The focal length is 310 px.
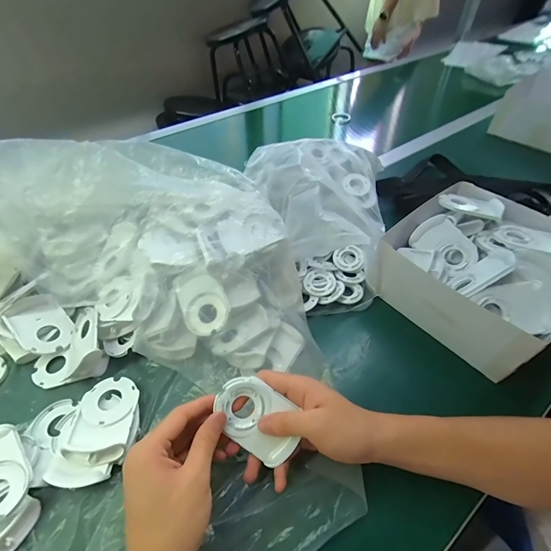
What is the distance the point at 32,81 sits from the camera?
5.821 feet

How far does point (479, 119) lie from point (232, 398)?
900 mm

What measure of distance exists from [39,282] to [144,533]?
1.043ft

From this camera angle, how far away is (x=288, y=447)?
28.4 cm

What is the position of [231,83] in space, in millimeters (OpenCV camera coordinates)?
(-230, -1000, 1627)

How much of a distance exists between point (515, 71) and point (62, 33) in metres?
2.098

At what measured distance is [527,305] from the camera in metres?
0.343

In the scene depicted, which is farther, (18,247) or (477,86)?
(477,86)

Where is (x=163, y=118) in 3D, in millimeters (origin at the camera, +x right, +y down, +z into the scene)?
(-569, -793, 1578)

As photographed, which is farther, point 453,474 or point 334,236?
point 334,236

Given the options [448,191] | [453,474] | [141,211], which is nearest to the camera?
[453,474]

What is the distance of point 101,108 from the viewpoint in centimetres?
199.9

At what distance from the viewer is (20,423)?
0.343 metres

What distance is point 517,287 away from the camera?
34.7 centimetres

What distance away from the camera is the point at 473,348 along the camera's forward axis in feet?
1.189

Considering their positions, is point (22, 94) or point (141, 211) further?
point (22, 94)

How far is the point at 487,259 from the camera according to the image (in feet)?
1.253

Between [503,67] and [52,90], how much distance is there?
225.8 cm

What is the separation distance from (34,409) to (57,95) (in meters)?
2.226

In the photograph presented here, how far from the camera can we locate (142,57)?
1.765m

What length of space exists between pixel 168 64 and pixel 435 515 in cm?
218.9

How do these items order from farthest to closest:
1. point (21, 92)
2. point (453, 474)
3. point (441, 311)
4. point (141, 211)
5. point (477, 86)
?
point (21, 92), point (477, 86), point (141, 211), point (441, 311), point (453, 474)

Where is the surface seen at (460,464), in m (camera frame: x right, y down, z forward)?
(0.159, 0.162, 0.267)
